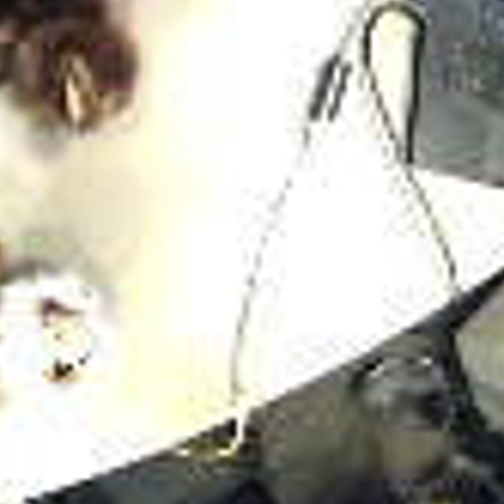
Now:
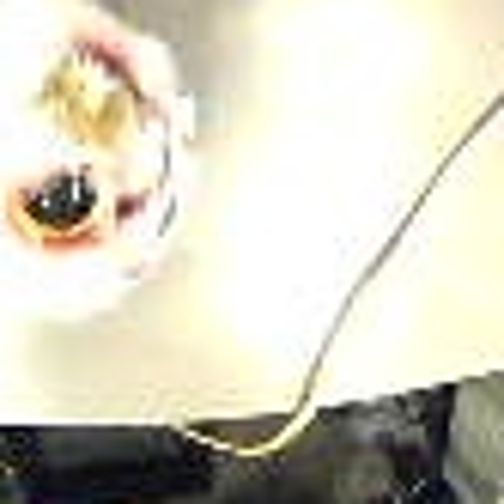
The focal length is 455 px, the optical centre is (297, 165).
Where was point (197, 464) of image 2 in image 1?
[251, 489]
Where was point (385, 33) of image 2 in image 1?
[189, 196]
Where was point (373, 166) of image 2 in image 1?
[215, 270]
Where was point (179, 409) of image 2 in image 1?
[167, 439]
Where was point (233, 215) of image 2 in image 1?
[148, 330]
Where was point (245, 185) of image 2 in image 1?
[147, 312]
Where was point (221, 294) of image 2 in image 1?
[160, 371]
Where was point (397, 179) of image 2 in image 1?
[234, 269]
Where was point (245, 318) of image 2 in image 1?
[180, 378]
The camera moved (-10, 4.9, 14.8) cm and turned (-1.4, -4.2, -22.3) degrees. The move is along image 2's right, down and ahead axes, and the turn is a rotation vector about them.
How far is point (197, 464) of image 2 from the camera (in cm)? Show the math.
Same point in image 1: (251, 489)
Lens distortion: too large to triangulate
Estimated depth ≈ 86.5 cm
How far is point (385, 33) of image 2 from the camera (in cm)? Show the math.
Same point in image 1: (189, 196)
Lens distortion: small
Corrected for the turn = (189, 196) rotated by (1.4, 4.2, 22.3) degrees = (221, 148)
Disparity in x = 221 − 385 = -164 px
Pixels from centre = 221 − 297 = -76 px
Depth = (focal length × move right − pixels from centre × move ahead) / disparity = (455 × (-10) − (-76) × 14.8) / (-164) = (-4550 − (-1124.8)) / (-164) = -3425.2 / (-164) = 20.9 cm
